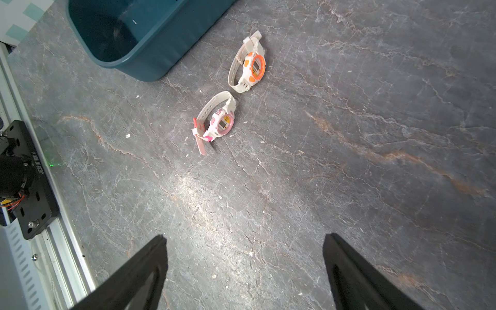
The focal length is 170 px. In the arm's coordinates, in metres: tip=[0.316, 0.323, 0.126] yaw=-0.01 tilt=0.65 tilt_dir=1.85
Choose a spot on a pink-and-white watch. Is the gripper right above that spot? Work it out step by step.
Pink-and-white watch: at (218, 120)
Where the gripper would land: (265, 211)
Gap right in the picture ≈ -0.050 m
Gap up in the picture ≈ 0.098 m
Picture right, in the arm's axes = (cos(yaw), sin(yaw)) = (cos(-0.01), sin(-0.01)) = (1.000, -0.010)
Picture up, in the arm's axes = (-sin(yaw), cos(yaw)) = (0.010, 1.000)
Move = gap right · picture right + gap up · picture up = -0.050 · (1.000, -0.010) + 0.098 · (0.010, 1.000) = (-0.049, 0.099) m
Target = tip + move = (0.316, 0.323) + (-0.049, 0.099) = (0.267, 0.422) m
Distance to move = √((-0.049)² + 0.099²) = 0.110 m
Lined up (within 0.02 m)? 0.110 ≥ 0.02, so no
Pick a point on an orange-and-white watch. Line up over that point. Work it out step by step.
Orange-and-white watch: at (250, 66)
Where the gripper would land: (265, 211)
Gap right in the picture ≈ -0.012 m
Gap up in the picture ≈ 0.156 m
Picture right, in the arm's axes = (cos(yaw), sin(yaw)) = (cos(-0.01), sin(-0.01)) = (1.000, -0.010)
Picture up, in the arm's axes = (-sin(yaw), cos(yaw)) = (0.010, 1.000)
Move = gap right · picture right + gap up · picture up = -0.012 · (1.000, -0.010) + 0.156 · (0.010, 1.000) = (-0.010, 0.156) m
Target = tip + move = (0.316, 0.323) + (-0.010, 0.156) = (0.306, 0.479) m
Distance to move = √((-0.010)² + 0.156²) = 0.156 m
Lined up before the move (within 0.02 m)? 0.156 ≥ 0.02, so no
